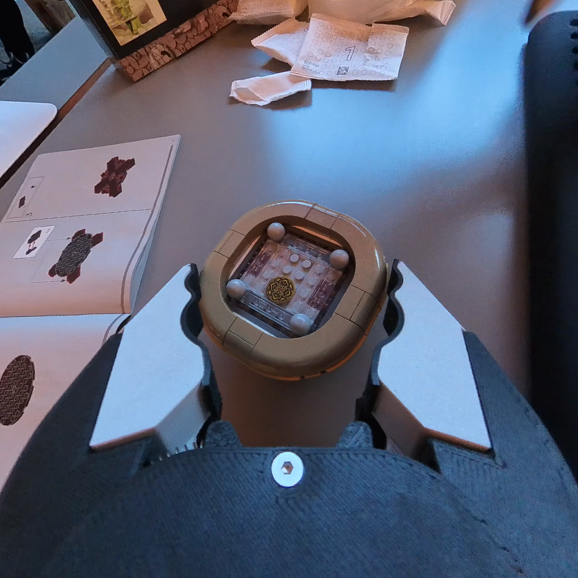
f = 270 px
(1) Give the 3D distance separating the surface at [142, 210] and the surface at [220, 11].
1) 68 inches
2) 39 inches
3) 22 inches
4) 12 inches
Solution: 4
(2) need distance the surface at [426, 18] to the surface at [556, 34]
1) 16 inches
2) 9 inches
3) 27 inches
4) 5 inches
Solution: 4
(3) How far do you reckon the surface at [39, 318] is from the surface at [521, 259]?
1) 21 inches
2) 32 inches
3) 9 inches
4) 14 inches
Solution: 4
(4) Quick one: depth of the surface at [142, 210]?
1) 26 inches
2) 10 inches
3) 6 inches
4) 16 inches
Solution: 2
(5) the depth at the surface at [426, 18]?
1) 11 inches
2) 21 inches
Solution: 1
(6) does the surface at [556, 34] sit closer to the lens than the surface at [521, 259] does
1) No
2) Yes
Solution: 1
